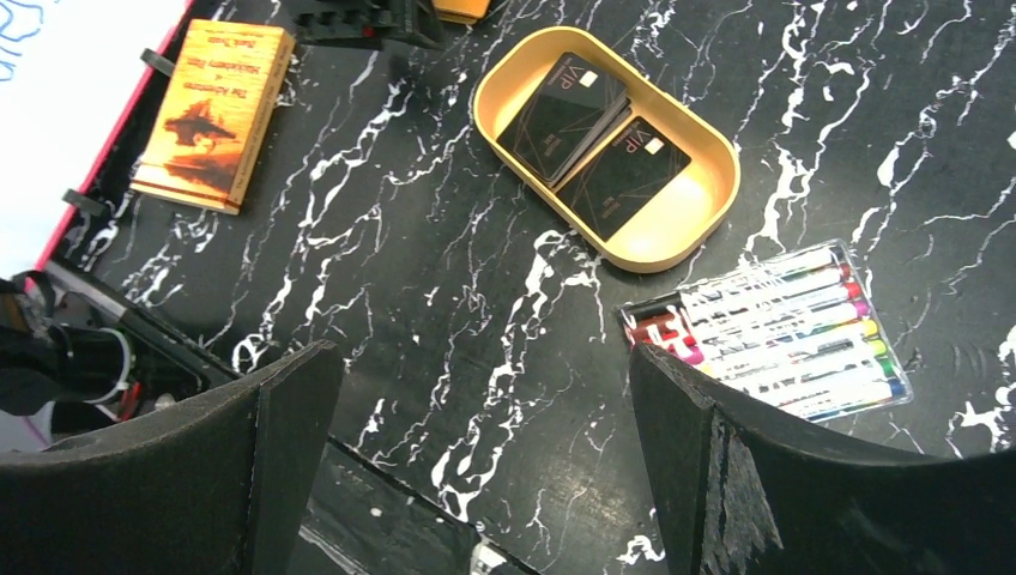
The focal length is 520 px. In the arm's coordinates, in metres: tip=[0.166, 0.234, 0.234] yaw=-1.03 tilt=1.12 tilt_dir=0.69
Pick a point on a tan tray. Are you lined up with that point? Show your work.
Tan tray: pixel (675, 222)
Where the gripper would land if it went straight down: (589, 388)
Error right in the image: about 0.065 m
Error up in the image: about 0.110 m
Image right, in the arm's axes = (cos(yaw), sin(yaw)) = (cos(-1.03), sin(-1.03)) = (0.515, -0.857)
Image up, in the arm's axes = (-sin(yaw), cos(yaw)) = (0.857, 0.515)
Move = error right * image right + error up * image up = 0.065 * (0.515, -0.857) + 0.110 * (0.857, 0.515) = (0.128, 0.001) m
Goal = tip + move = (0.166, 0.234) + (0.128, 0.001) = (0.294, 0.235) m
Length of the move = sqrt(0.128^2 + 0.001^2) = 0.128 m
Lined up (within 0.02 m)? 0.128 >= 0.02, so no
